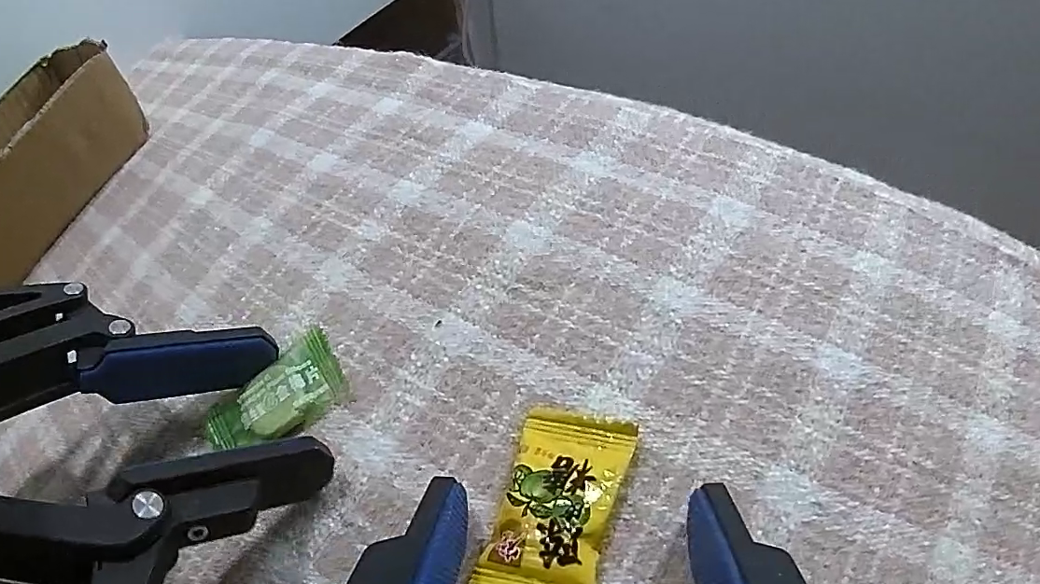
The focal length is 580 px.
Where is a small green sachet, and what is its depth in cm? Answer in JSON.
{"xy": [304, 380], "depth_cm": 14.7}
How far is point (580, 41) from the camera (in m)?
0.66
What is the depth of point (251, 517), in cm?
10.9
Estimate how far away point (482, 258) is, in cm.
16.7
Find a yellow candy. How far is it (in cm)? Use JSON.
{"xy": [538, 561], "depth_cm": 11.2}
